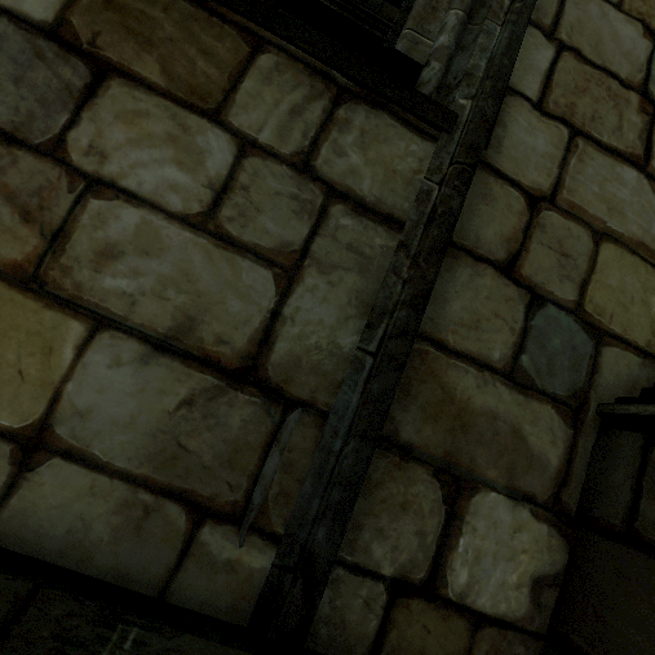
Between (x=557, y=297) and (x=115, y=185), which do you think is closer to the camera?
(x=115, y=185)

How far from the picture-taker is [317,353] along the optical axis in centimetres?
126

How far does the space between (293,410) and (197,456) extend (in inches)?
11.8

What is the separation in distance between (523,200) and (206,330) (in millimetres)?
1232

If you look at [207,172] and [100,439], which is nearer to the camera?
[100,439]

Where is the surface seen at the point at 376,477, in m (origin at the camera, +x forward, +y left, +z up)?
(1.25, -0.15, -0.45)

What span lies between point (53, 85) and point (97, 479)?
44.2 inches

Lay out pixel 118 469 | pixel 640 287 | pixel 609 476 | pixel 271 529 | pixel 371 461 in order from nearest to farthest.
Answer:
pixel 118 469
pixel 271 529
pixel 371 461
pixel 609 476
pixel 640 287

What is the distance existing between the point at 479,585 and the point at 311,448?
684 millimetres

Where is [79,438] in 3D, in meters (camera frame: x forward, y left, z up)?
(1.06, 0.66, -0.29)

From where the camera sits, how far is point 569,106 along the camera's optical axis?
1684 millimetres

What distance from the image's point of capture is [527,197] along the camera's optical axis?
1.57m

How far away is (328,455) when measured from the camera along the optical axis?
1.21 metres

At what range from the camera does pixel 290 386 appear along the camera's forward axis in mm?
1228

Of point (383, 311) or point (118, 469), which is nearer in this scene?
point (118, 469)

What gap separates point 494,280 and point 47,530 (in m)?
1.52

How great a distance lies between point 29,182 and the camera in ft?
3.70

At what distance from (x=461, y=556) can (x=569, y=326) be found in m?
0.88

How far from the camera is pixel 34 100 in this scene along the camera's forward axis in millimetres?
1166

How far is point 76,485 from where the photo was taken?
1042mm

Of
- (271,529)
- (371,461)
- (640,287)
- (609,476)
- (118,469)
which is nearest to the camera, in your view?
(118,469)

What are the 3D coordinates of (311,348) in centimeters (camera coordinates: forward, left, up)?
(126, 5, -6)

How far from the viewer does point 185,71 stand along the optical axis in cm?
129
